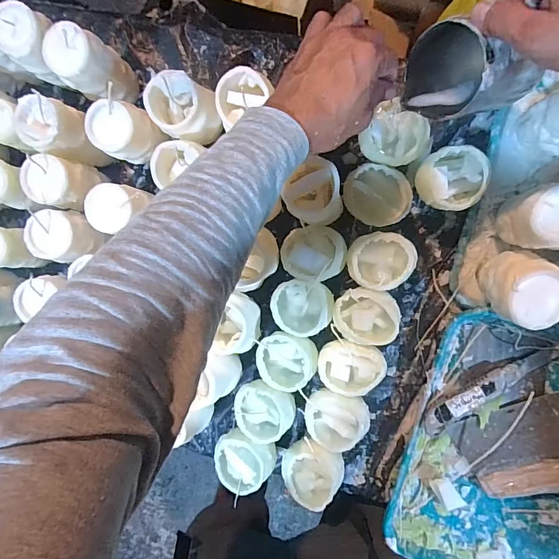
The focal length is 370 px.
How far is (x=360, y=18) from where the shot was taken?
1.076 feet

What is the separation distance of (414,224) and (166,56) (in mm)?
412

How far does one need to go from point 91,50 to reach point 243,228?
340 mm

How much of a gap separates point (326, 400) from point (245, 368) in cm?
12.7

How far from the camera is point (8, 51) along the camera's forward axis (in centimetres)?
44.0

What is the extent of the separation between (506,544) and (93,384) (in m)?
0.568

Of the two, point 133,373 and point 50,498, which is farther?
point 133,373

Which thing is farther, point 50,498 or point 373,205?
point 373,205

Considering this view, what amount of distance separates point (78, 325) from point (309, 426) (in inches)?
13.32

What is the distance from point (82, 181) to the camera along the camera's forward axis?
1.515 feet

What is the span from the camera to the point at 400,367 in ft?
1.641

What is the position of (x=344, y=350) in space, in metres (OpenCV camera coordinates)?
(0.078, 0.085, 0.448)

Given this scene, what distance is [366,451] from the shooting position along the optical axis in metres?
0.510

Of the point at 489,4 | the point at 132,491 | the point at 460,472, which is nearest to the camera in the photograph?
the point at 132,491

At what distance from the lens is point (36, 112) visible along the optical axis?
441 mm

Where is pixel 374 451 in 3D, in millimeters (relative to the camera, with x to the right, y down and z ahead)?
(130, 235, 508)

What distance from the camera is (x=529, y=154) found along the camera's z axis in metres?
0.441

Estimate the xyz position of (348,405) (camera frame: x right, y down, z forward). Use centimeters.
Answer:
(8.4, 15.3, 45.1)

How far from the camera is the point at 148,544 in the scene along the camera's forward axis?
4.238 ft

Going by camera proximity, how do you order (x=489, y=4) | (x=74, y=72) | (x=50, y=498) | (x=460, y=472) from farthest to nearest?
(x=460, y=472) → (x=74, y=72) → (x=489, y=4) → (x=50, y=498)

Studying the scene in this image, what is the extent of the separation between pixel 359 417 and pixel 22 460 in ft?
1.194

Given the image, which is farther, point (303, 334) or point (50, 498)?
point (303, 334)

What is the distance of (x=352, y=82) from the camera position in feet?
0.962
